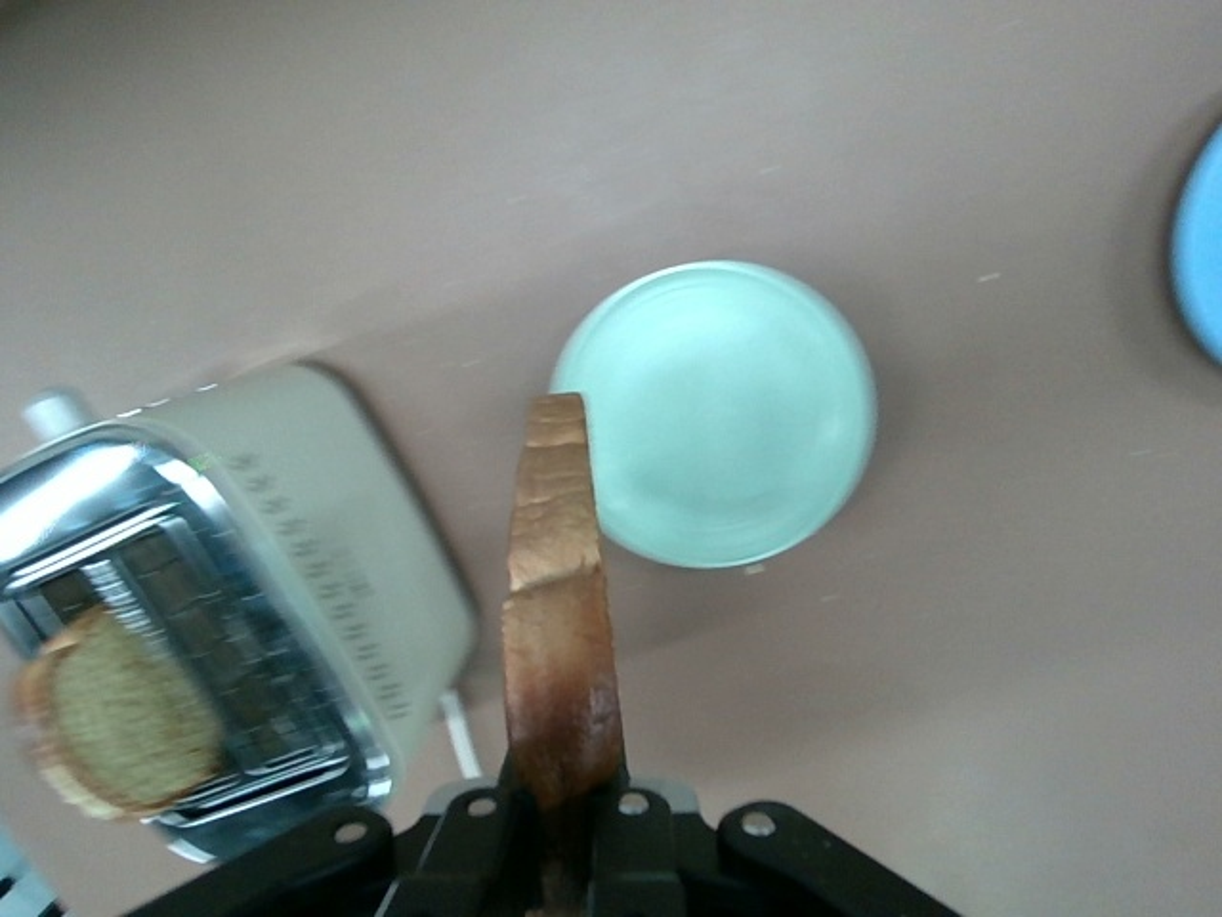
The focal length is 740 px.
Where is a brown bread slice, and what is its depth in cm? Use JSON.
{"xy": [560, 614], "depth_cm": 12.1}
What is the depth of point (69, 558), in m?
0.352
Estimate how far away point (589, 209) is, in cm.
45.4
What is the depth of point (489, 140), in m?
0.447
